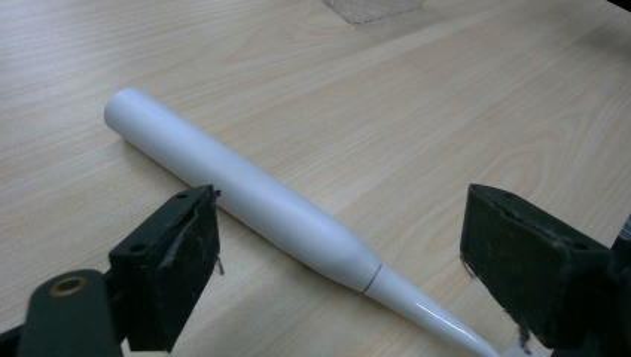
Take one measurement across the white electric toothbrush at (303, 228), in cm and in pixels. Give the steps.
Actual size: about 2.3 cm
Edge pixels: (287, 251), (317, 208)
Size in pixels = sqrt((317 - 287)^2 + (251 - 208)^2) = 52 px
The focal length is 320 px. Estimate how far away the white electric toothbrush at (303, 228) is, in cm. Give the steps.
Depth = focal length * actual size / size in pixels = 320 * 2.3 / 52 = 14.2 cm
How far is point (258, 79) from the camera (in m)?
0.218
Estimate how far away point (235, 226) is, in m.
0.152
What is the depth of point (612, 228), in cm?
19.5
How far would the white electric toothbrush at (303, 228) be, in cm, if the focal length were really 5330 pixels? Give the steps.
Depth = focal length * actual size / size in pixels = 5330 * 2.3 / 52 = 235.7 cm
